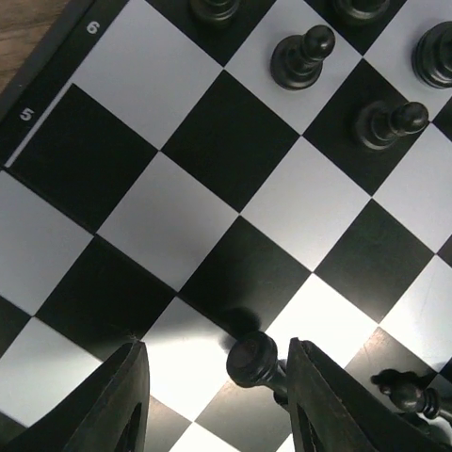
Along the tool axis, the small black pawn at [380, 126] sits beyond the tool tip by 4.1 cm.
Taken left-right from the claw, the small black pawn at [380, 126] is located 4.8 cm to the right.
